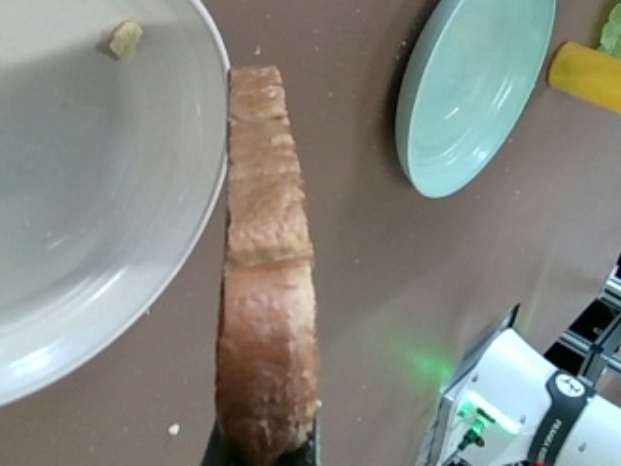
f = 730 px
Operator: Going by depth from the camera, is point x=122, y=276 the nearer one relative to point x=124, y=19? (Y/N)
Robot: N
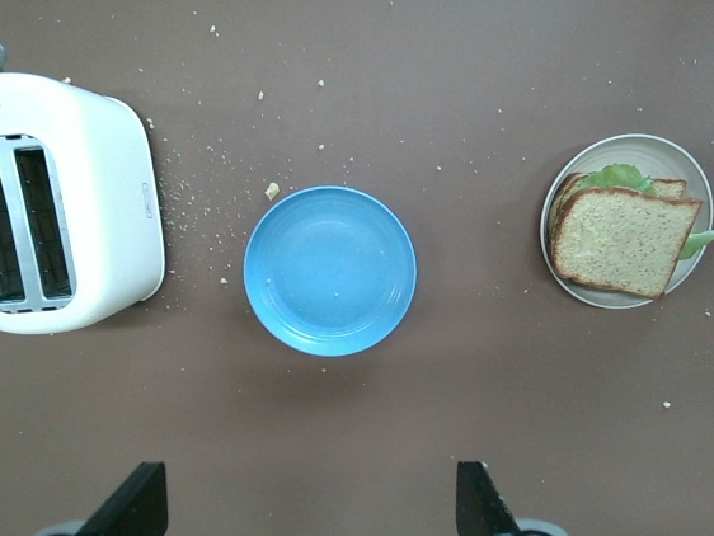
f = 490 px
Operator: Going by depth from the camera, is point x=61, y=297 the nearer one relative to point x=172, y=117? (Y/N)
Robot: Y
